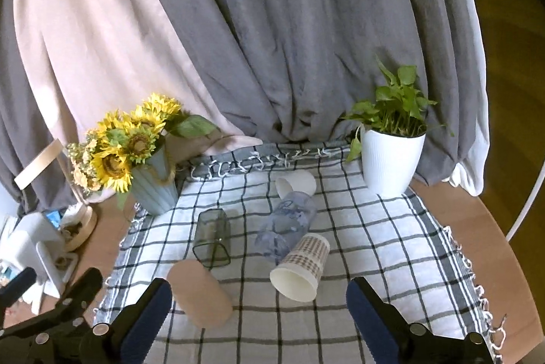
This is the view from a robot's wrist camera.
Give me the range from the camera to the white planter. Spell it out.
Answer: Three hundred eighty-seven millimetres
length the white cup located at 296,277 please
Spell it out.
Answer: One hundred six millimetres
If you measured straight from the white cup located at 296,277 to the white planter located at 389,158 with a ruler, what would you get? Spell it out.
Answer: Two hundred eighty-six millimetres
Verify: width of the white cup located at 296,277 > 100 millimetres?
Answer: No
